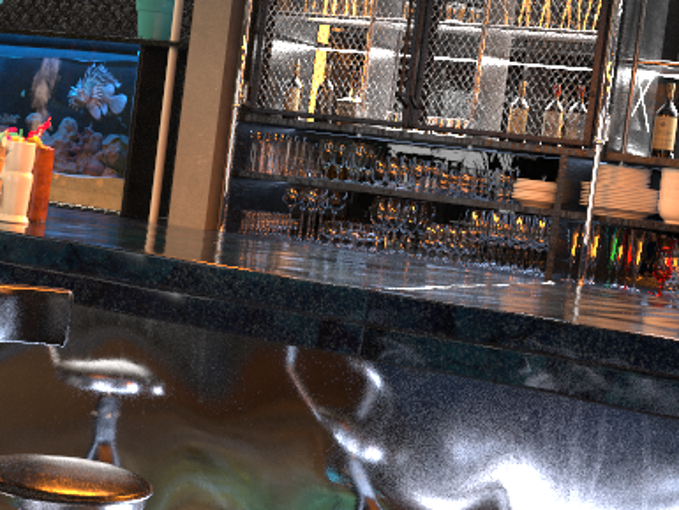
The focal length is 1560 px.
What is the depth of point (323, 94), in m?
6.764
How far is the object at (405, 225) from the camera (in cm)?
665.2
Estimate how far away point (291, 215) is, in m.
6.615
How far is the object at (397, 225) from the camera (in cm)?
657.4
